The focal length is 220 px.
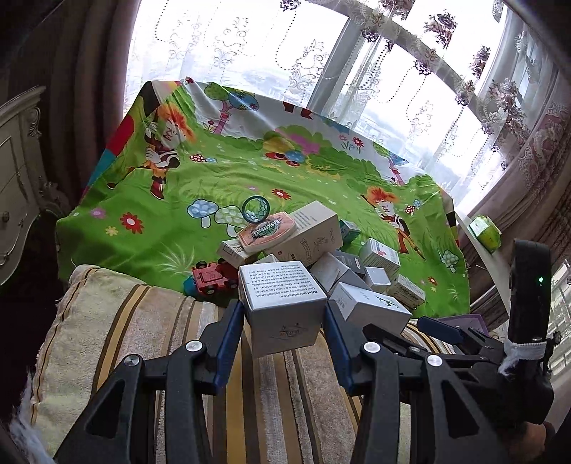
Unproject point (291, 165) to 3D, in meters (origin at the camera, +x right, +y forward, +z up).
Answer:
(0.025, 0.550, 0.212)

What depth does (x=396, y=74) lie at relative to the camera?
489mm

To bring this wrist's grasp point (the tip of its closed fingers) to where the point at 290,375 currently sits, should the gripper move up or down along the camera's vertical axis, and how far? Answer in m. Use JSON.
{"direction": "down", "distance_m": 0.055}

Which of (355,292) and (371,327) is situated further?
(355,292)

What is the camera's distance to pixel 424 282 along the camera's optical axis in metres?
0.41

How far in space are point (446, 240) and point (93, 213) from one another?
2.550 feet

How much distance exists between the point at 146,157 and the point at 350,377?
435 mm

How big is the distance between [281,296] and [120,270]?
7.77 inches

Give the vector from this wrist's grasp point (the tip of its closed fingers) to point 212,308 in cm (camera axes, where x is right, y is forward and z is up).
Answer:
(-6.0, 5.1, -1.9)

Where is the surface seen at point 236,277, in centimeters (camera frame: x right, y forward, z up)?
(-4.9, 23.4, -3.3)

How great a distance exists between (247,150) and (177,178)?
237 millimetres

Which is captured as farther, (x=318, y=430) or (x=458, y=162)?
(x=458, y=162)

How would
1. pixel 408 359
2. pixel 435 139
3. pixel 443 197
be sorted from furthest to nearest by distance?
pixel 435 139, pixel 443 197, pixel 408 359

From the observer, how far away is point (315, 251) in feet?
0.88

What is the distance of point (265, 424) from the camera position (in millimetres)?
100

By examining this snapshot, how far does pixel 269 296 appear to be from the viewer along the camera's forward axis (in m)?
0.11

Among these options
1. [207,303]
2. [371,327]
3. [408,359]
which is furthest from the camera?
[207,303]

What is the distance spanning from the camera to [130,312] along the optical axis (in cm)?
13.3

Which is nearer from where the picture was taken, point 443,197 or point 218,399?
point 218,399

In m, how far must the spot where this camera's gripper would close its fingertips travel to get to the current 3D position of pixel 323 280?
0.12

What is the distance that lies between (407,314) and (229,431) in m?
0.20

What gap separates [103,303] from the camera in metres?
0.13

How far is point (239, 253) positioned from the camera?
22.9 cm

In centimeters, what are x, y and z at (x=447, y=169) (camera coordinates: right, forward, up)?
(72.6, 71.6, 34.1)

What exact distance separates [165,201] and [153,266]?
12.6 cm

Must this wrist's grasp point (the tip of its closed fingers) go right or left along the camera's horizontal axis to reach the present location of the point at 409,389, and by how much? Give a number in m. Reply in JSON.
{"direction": "right", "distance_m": 0.048}

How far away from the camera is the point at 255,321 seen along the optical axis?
105 mm
